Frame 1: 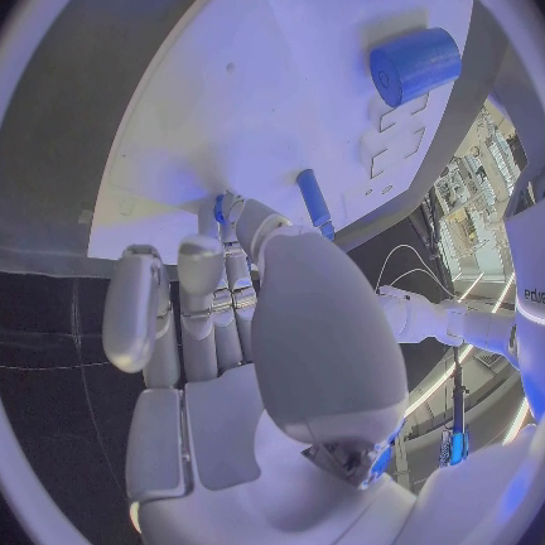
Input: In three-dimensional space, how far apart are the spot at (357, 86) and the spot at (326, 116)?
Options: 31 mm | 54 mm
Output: 31 mm
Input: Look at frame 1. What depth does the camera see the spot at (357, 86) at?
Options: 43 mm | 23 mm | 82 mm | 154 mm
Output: 82 mm
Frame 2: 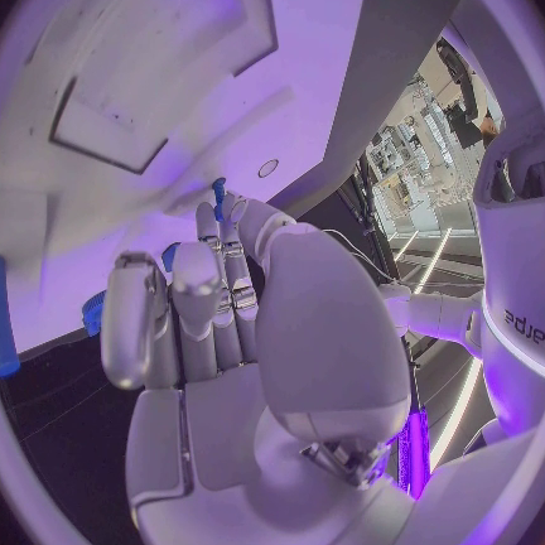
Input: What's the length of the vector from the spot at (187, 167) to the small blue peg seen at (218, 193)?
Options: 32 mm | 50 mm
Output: 32 mm
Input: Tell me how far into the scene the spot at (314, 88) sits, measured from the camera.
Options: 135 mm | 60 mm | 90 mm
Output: 90 mm
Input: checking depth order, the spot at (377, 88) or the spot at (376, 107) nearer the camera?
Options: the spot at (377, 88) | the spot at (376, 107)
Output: the spot at (377, 88)
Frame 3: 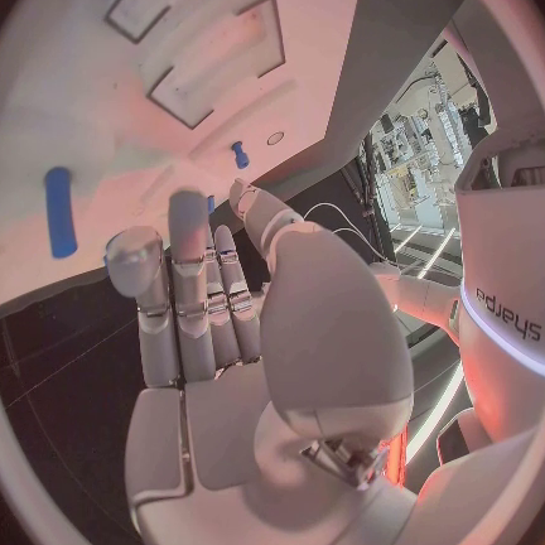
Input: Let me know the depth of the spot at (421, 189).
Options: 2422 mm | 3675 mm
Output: 2422 mm
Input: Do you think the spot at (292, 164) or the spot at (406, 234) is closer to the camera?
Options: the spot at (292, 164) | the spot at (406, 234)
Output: the spot at (292, 164)
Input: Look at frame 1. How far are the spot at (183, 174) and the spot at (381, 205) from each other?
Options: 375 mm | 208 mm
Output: 375 mm
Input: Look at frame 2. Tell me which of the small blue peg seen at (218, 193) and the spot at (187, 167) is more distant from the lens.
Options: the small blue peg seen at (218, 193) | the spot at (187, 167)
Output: the small blue peg seen at (218, 193)
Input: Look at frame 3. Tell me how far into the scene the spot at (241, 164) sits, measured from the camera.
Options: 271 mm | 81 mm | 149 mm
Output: 149 mm
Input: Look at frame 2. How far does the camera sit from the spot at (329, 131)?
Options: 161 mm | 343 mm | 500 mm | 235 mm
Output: 161 mm
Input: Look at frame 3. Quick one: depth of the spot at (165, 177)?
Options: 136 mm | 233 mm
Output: 136 mm
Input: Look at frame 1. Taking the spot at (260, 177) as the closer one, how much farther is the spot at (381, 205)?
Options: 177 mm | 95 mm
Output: 177 mm
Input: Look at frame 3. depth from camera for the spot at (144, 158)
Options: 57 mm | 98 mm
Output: 98 mm
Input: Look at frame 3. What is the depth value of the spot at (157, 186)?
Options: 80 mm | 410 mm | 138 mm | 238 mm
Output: 138 mm
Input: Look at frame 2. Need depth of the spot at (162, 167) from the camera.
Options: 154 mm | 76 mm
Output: 76 mm
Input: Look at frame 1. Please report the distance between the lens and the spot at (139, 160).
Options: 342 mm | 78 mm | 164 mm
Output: 78 mm
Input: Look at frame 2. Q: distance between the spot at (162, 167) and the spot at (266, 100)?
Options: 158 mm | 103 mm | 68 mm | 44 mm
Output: 68 mm
